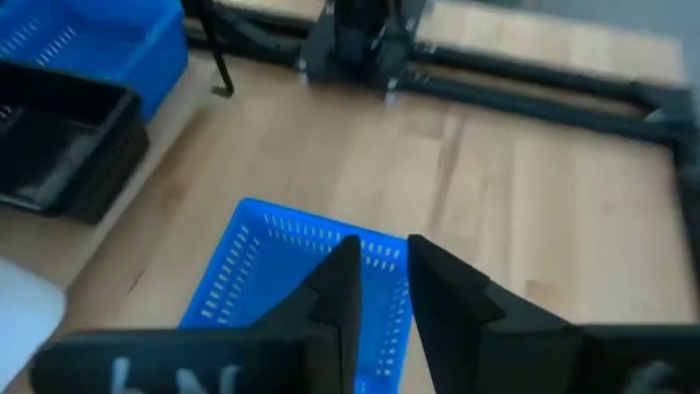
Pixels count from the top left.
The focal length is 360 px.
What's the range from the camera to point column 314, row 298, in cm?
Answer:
6.8 cm
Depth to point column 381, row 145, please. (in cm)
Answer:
38.2 cm
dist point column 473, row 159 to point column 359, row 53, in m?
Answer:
0.170 m
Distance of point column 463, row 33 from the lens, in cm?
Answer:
46.0 cm
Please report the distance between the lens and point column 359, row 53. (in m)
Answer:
0.393 m
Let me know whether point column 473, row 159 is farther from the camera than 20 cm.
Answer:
Yes
